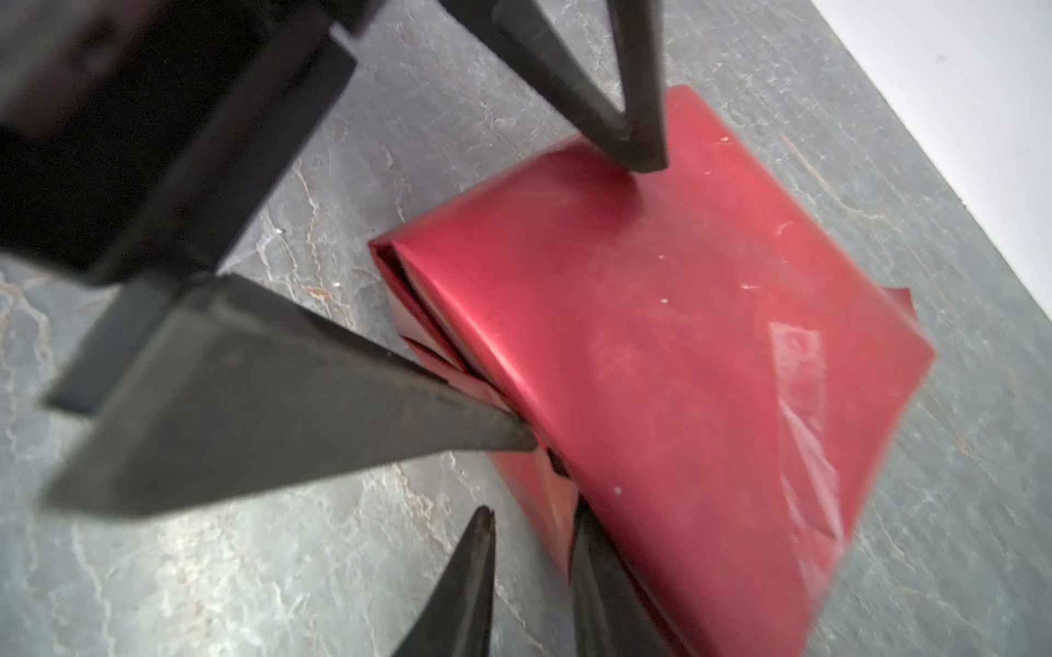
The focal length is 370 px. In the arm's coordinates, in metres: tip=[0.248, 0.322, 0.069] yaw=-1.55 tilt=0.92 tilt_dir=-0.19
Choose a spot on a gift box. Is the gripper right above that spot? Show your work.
Gift box: at (655, 311)
Spot straight below the gripper: (489, 515)
Offset right in the image ≈ 0.030 m
Offset up in the image ≈ 0.050 m
Image right, in the arm's axes = (cos(yaw), sin(yaw)) = (cos(-1.55), sin(-1.55)) = (0.021, -1.000)
Image up, in the arm's axes = (-sin(yaw), cos(yaw)) = (1.000, 0.021)
Move = offset right × image right + offset up × image up = 0.030 × (0.021, -1.000) + 0.050 × (1.000, 0.021) = (0.051, -0.029) m
Goal = tip + move = (0.248, 0.322) + (0.051, -0.029) = (0.299, 0.293) m
Distance to move = √(0.051² + (-0.029)²) = 0.059 m
Lined up (within 0.02 m)? 0.059 ≥ 0.02, so no
